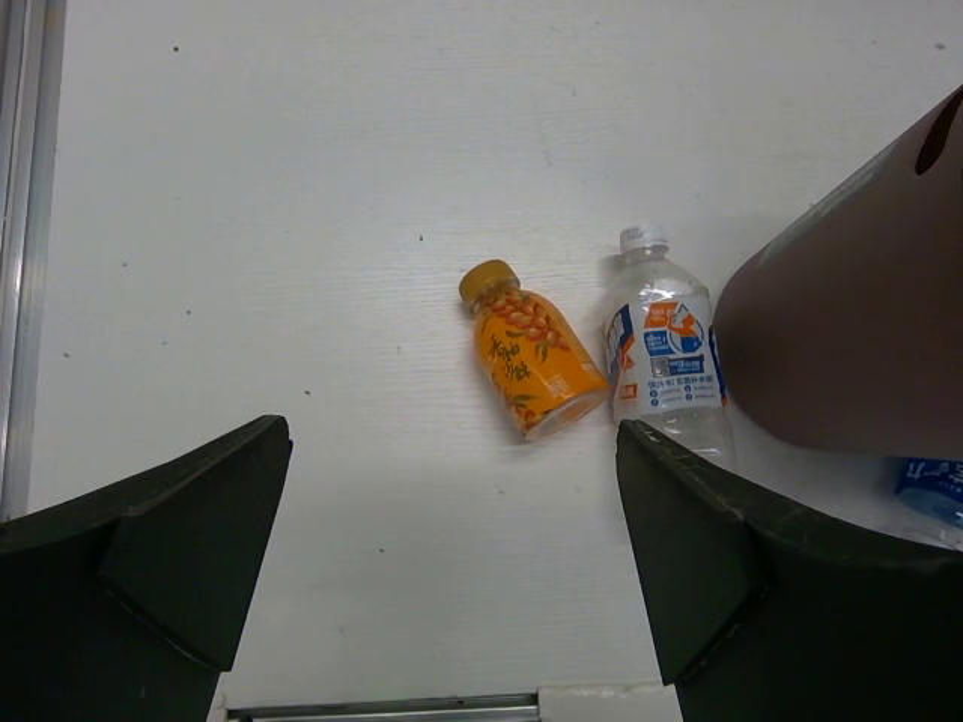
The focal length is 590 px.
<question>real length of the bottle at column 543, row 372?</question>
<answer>11.9 centimetres.</answer>
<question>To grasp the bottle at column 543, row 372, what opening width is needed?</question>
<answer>6.0 centimetres.</answer>
